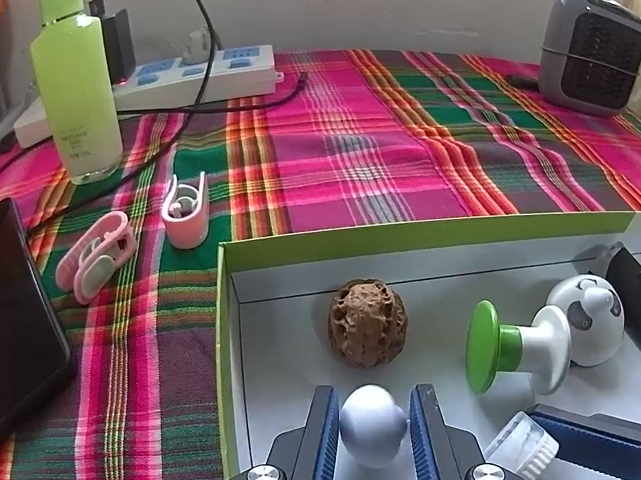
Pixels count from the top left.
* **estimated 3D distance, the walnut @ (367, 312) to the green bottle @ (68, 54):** 22.5 cm
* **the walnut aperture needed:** 2.7 cm
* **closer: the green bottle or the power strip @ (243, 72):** the green bottle
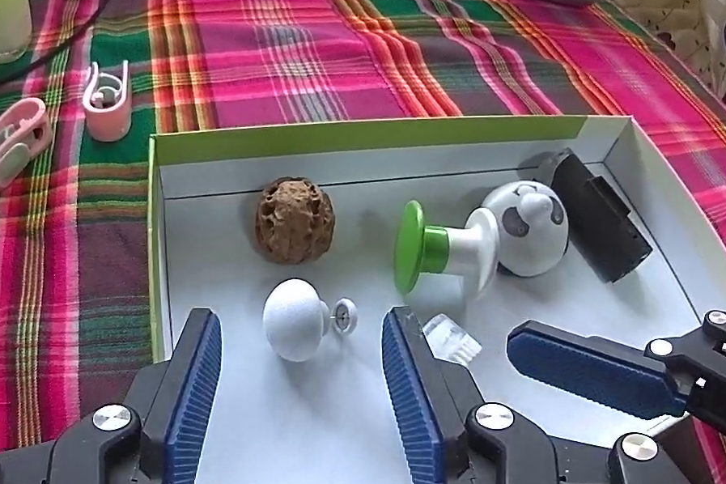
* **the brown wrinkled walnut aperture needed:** 2.8 cm
